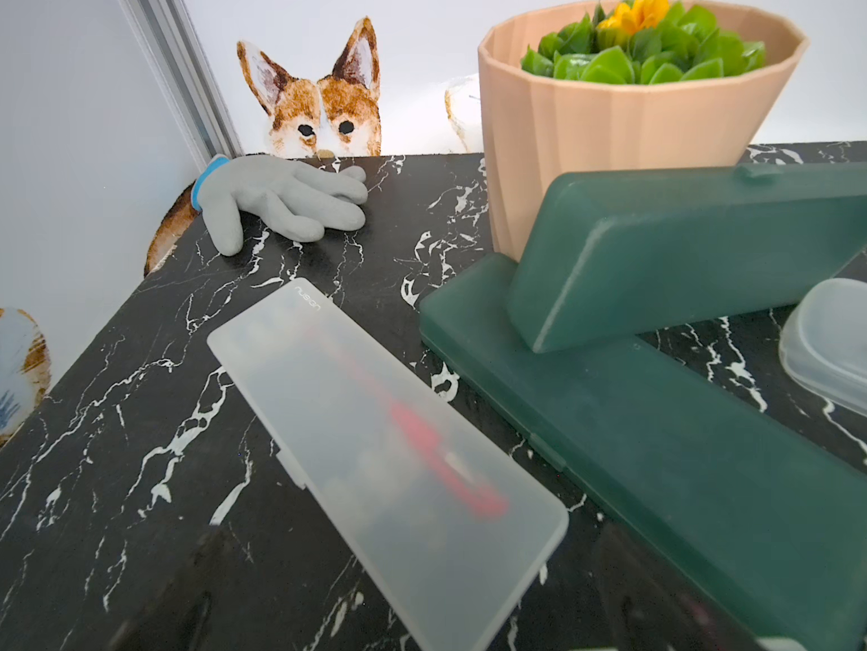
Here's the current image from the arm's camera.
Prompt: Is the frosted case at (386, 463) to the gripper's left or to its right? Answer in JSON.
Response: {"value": "left"}

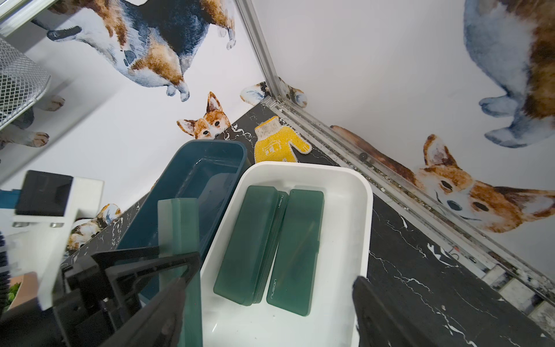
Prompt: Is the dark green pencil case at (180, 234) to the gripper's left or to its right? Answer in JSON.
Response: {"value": "left"}

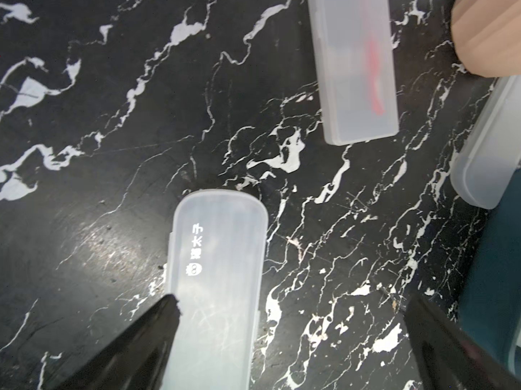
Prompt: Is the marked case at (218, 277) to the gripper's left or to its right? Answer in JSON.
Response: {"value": "left"}

